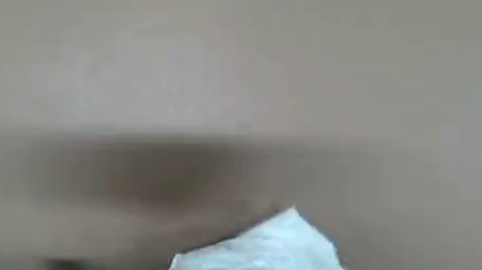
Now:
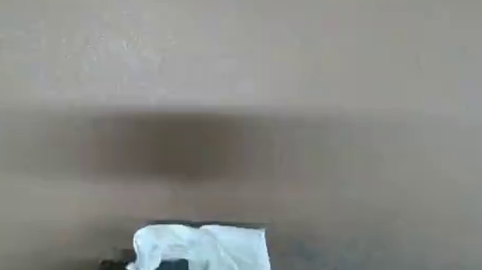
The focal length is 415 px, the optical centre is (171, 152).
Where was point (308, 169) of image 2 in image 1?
[351, 242]
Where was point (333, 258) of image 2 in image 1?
out of view
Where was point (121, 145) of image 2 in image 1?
[168, 213]
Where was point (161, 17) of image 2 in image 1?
[215, 89]
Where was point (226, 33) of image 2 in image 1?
[276, 107]
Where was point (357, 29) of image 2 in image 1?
[402, 108]
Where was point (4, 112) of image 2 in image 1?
[53, 175]
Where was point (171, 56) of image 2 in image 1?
[222, 127]
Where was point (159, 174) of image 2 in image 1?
[205, 243]
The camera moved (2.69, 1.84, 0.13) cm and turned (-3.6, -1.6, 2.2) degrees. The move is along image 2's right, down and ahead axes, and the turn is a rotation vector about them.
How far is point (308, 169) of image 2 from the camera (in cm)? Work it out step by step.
Same point in image 1: (351, 242)
Lens distortion: small
Without the rotation = (351, 242) rotated by (3.6, 1.6, -2.2) degrees = (366, 209)
Disparity in x = 366 − 308 = 58 px
Pixels from centre = 366 − 171 = 195 px
Depth = (focal length × move right − pixels from centre × move ahead) ÷ disparity = (415 × 2.69 − 195 × 0.13) ÷ 58 = (1116.35 − 25.35) ÷ 58 = 1091 ÷ 58 = 18.8 cm
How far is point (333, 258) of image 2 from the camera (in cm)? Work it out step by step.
Same point in image 1: out of view, so can't triangulate
Depth by eye ≈ 18.8 cm
